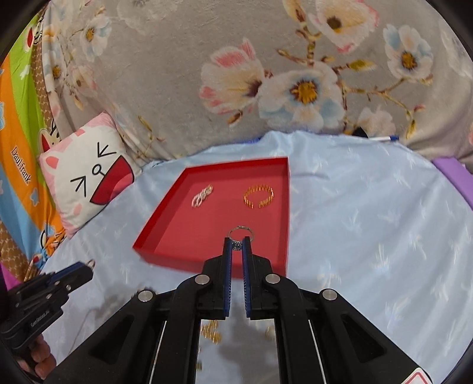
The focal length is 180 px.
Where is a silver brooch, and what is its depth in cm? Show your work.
Pixel: (202, 195)
Endpoints: (191, 206), (212, 185)
Apparent span = sqrt((212 - 191)**2 + (206 - 185)**2) = 30 px
True span ~ 6.6 cm
Distance = focal length * true span / apparent span = 180 * 6.6 / 30 = 39.6 cm
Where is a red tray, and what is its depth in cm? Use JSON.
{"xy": [207, 231], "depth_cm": 32.0}
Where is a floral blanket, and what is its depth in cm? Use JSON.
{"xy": [266, 74], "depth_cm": 34.9}
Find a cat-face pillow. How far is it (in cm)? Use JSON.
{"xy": [89, 183], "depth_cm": 43.9}
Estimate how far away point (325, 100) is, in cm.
36.8
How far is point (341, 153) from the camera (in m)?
0.354
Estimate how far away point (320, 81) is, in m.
0.329
